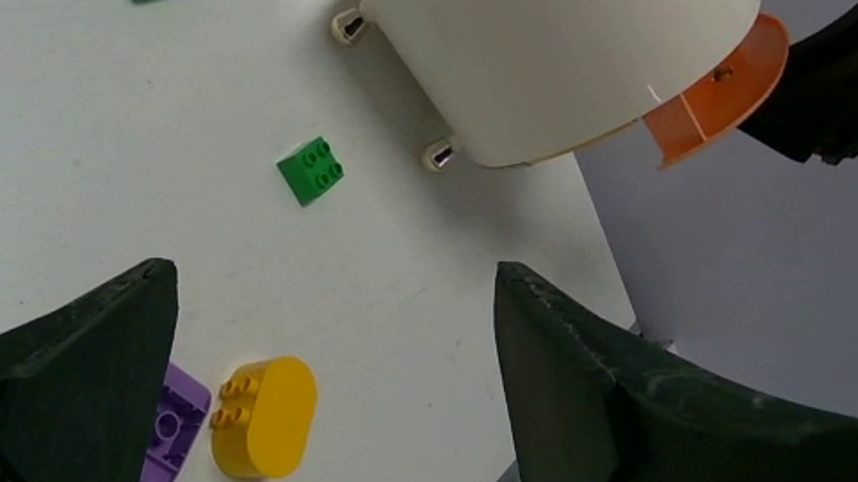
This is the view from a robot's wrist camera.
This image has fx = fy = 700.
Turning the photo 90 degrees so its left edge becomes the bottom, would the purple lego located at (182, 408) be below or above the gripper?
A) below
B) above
A)
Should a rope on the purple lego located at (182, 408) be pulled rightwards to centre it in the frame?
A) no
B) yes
B)
